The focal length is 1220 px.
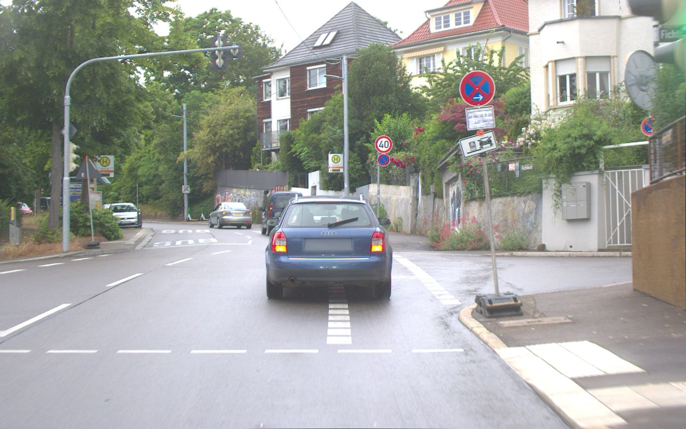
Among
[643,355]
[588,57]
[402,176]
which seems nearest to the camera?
[643,355]

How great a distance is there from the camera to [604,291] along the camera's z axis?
16.0m

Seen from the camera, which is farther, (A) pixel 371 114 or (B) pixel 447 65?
(B) pixel 447 65

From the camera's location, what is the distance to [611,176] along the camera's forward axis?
29.8 m

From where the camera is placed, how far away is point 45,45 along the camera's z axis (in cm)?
3712

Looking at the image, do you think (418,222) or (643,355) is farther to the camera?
(418,222)

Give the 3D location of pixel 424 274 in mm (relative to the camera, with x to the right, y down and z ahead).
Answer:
(1454, 1100, 21271)

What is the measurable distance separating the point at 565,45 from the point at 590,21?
1451 millimetres

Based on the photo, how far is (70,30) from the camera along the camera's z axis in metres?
38.4

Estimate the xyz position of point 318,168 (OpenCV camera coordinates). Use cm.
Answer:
(-135, -250, 7450)

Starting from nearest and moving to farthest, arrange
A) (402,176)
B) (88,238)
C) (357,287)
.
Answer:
(357,287) < (88,238) < (402,176)

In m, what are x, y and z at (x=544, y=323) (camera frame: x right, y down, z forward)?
(2.18, 1.20, 13.09)

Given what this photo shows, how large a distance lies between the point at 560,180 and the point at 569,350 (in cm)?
2007

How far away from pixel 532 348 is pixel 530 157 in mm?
23642

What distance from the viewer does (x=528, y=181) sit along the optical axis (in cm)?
3258

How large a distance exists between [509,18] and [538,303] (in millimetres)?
59882

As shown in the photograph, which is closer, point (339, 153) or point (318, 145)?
point (339, 153)

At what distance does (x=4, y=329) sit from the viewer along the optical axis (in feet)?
43.8

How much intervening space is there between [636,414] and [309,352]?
429cm

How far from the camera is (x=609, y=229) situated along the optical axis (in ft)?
97.4

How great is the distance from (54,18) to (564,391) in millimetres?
31990

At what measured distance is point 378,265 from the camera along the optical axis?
51.4 ft

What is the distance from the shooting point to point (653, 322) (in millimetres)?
12514
